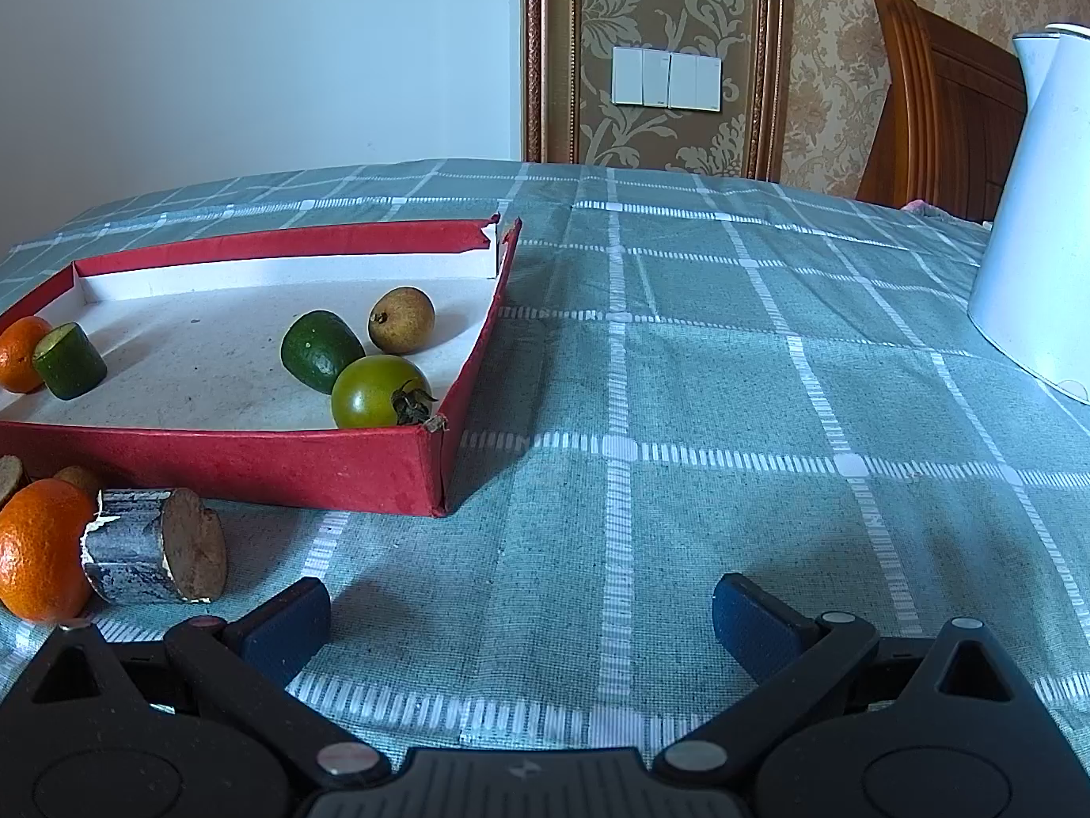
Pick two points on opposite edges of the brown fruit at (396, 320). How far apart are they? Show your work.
Real span ≈ 2.8 cm
Opposite edges: (369, 320), (434, 320)
Apparent span = 434 - 369 = 65 px
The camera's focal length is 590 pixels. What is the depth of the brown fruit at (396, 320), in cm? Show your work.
Depth = focal length * real span / apparent span = 590 * 2.8 / 65 = 25.4 cm
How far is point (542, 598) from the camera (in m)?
0.159
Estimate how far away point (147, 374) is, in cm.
25.2
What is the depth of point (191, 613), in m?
0.147
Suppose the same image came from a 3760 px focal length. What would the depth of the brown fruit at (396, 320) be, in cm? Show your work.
Depth = focal length * real span / apparent span = 3760 * 2.8 / 65 = 162.0 cm
